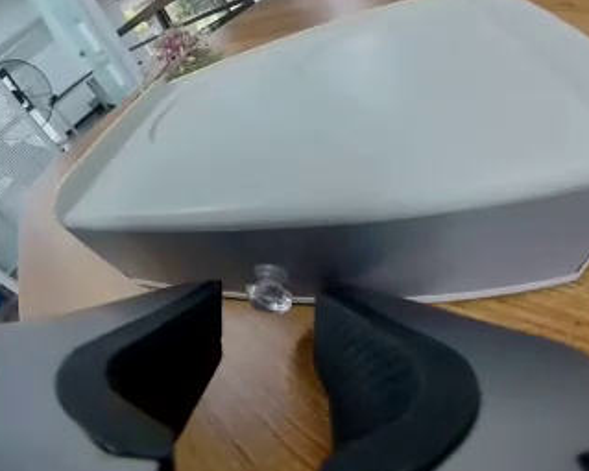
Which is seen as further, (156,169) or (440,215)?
(156,169)

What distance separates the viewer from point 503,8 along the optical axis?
0.080m

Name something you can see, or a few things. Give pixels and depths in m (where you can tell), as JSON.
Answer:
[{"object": "small clear knob", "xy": [272, 290]}, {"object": "box", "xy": [383, 130], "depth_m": 0.081}]

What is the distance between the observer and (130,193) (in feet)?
0.387

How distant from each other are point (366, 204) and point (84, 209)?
141 millimetres

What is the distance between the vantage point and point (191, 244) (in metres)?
0.106

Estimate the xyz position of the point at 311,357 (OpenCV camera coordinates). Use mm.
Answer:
(8, 54, 127)

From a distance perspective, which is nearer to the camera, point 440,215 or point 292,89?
point 440,215

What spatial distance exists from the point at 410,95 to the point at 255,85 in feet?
0.264

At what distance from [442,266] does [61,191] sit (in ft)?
0.604

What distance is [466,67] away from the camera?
0.078 m

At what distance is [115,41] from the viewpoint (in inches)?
69.30

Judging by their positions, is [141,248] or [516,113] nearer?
[516,113]

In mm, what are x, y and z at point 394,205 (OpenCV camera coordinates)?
(25, -7, 70)

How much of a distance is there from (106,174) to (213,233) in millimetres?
99

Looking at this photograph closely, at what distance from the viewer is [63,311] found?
0.195 meters

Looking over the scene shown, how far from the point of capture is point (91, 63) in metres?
2.294

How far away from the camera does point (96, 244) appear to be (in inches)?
5.42
